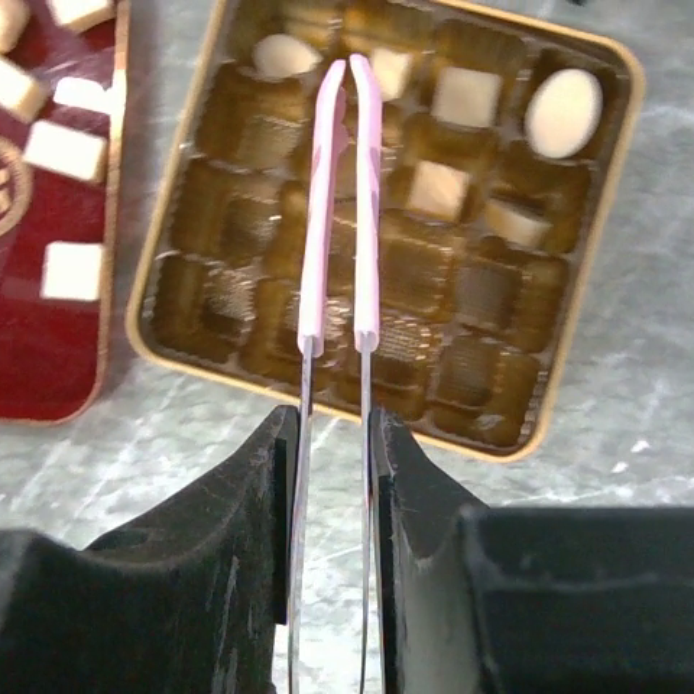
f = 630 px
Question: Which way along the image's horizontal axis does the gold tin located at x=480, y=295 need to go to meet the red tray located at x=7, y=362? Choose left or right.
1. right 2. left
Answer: 2.

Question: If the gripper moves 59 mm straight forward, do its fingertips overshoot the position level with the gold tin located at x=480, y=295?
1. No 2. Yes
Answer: 1.

